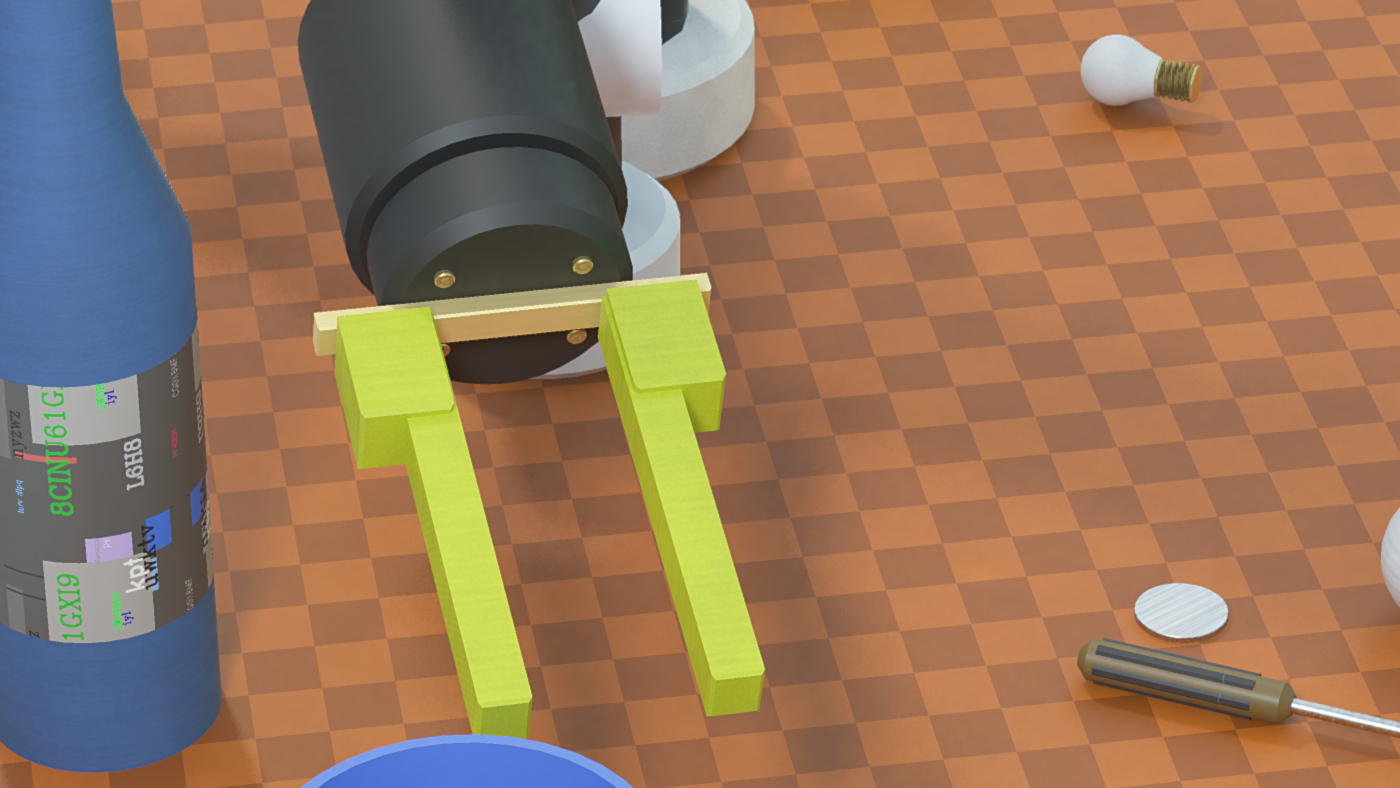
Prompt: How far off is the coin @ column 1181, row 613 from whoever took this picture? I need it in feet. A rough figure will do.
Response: about 5 feet

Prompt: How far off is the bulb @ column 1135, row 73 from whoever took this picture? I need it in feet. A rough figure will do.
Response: about 5 feet

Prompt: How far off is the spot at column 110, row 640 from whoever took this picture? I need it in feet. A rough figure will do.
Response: about 4 feet

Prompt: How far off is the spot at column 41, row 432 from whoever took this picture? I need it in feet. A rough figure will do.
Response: about 4 feet

